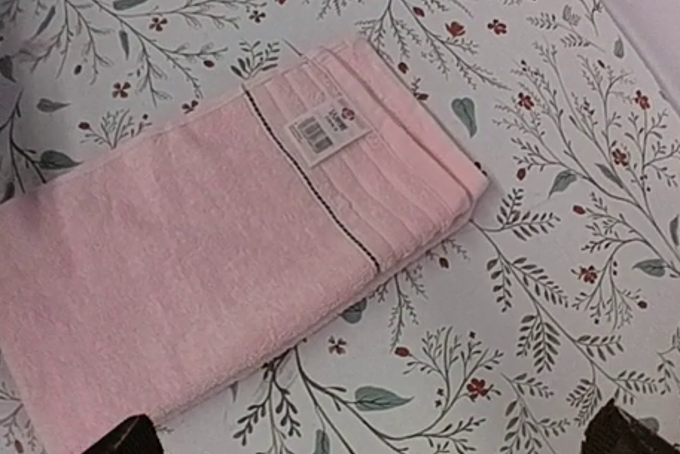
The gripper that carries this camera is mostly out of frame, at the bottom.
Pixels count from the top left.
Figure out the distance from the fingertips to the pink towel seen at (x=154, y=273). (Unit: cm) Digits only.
20.4
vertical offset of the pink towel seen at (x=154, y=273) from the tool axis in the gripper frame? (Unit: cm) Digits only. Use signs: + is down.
6.6
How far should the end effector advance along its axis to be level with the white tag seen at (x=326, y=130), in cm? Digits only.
23.5
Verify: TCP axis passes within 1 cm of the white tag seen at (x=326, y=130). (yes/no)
No
